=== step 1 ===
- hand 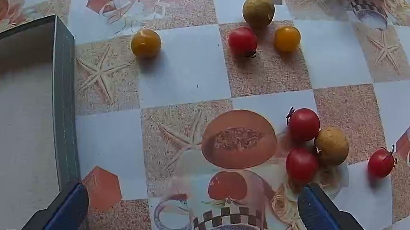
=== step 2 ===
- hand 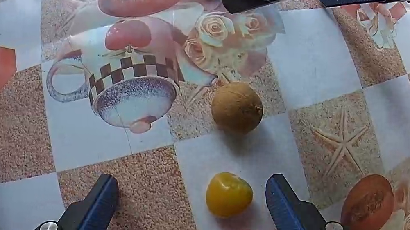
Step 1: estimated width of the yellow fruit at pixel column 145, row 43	2.3 cm.
